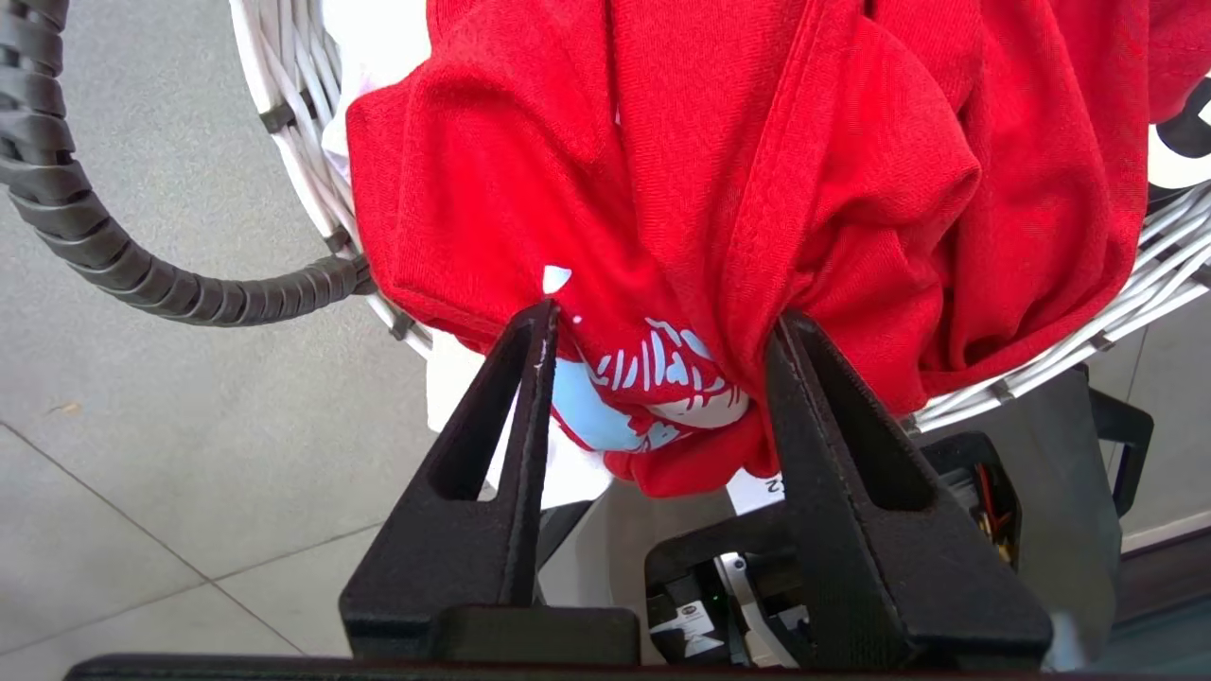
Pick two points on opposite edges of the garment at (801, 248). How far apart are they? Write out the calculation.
Actual size ≈ 19.8 cm
Opposite edges: (363, 248), (1136, 248)
Apparent size = 1136 - 363 = 773 px
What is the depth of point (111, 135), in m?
0.451
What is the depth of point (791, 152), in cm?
12.3
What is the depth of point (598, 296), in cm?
14.1
